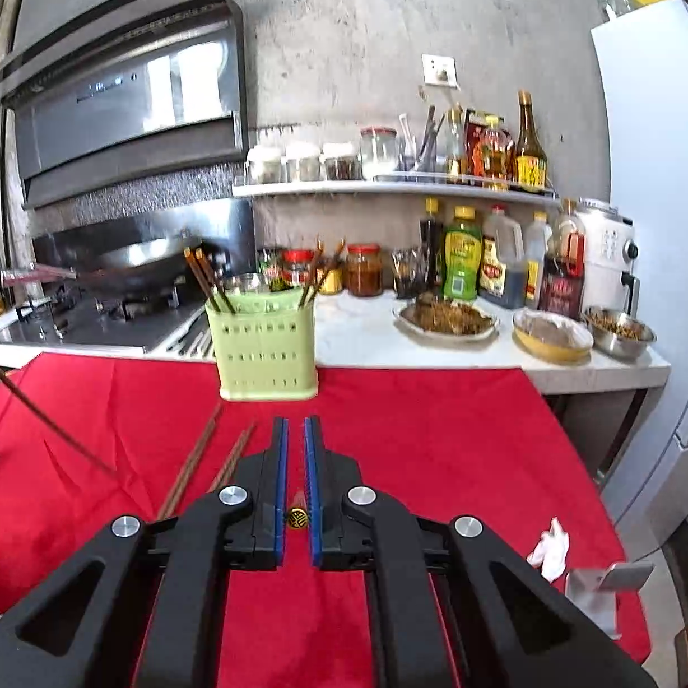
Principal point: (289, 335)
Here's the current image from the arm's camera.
- Camera-frame coordinates of the white tissue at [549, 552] (x right, y down, z forward), in centimeters?
= (21.5, 17.7, 18.9)
